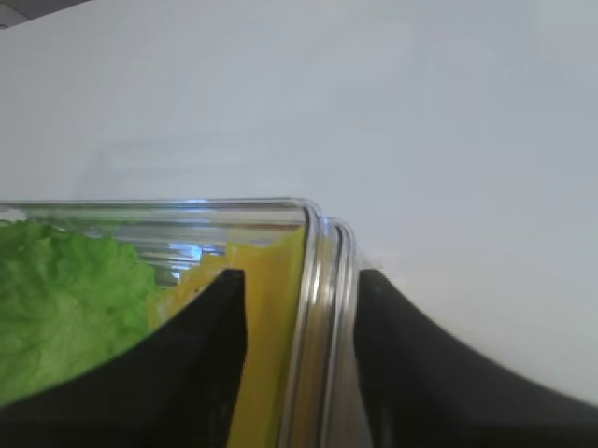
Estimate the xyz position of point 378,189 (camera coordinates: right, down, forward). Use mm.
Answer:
(35, -10, 208)

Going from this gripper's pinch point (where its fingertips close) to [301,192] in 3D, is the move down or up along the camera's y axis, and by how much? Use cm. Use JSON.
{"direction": "up", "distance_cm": 3.4}

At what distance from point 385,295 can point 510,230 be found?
9.8 cm

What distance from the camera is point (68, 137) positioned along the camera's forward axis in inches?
13.65

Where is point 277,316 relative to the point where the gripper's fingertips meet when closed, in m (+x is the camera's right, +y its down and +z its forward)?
(-0.008, 0.011, 0.029)

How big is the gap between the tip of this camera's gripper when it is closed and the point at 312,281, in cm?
1.9

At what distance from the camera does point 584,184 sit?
0.168 m

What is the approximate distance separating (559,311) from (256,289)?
10.7 cm

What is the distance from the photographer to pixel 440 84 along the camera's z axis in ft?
0.685

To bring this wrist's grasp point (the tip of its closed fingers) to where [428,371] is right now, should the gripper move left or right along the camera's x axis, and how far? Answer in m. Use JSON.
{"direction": "right", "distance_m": 0.020}

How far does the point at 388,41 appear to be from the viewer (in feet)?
0.755

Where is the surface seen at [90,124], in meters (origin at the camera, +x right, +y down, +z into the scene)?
(-0.155, -0.063, 0.338)

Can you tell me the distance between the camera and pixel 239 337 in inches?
4.32

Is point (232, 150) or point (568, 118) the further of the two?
point (232, 150)

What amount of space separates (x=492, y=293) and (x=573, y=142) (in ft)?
0.213

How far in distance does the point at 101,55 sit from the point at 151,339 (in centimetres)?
33.8

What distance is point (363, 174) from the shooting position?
0.214 meters

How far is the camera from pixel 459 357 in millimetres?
75

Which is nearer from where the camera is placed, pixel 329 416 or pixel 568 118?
pixel 329 416

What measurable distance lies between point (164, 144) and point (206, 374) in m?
0.234

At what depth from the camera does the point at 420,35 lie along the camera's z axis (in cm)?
22.2

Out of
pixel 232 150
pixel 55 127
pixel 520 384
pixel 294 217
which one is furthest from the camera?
pixel 55 127

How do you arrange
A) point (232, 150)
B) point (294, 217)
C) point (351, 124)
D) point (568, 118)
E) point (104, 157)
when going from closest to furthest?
point (294, 217) < point (568, 118) < point (351, 124) < point (232, 150) < point (104, 157)

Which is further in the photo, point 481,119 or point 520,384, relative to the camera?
point 481,119

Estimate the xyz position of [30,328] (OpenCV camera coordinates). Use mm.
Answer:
(-134, 59, 228)

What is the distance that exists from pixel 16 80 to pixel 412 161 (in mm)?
387

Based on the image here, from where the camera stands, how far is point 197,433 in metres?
0.072
